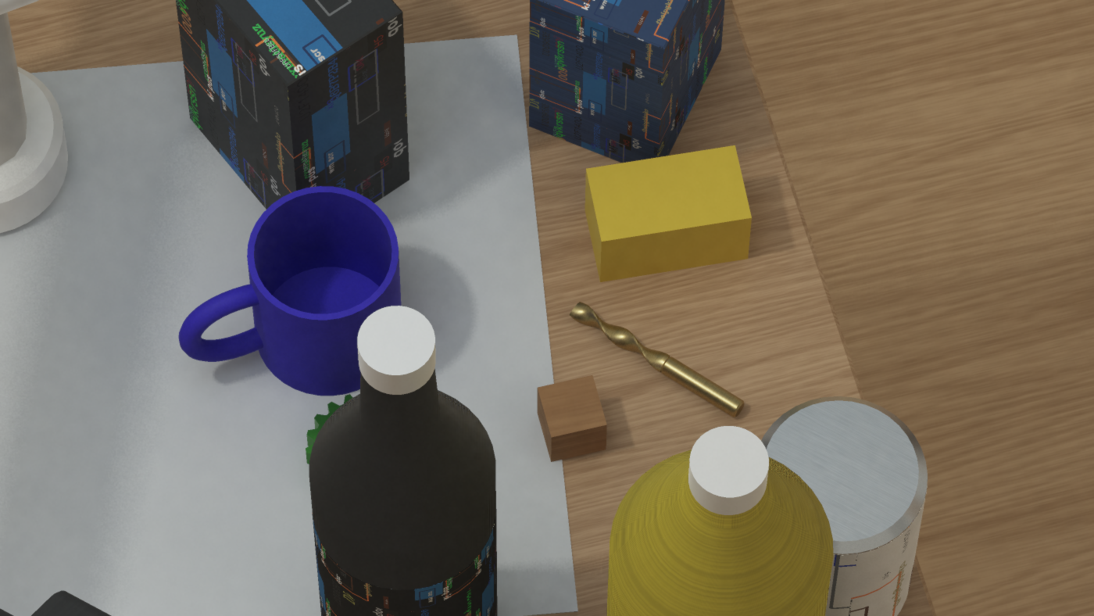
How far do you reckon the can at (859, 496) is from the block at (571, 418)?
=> 17 cm
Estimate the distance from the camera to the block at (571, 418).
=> 216 cm
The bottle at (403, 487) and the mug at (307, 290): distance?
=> 30 cm
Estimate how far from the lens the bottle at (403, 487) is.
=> 193 cm
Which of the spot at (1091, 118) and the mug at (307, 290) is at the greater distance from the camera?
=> the spot at (1091, 118)
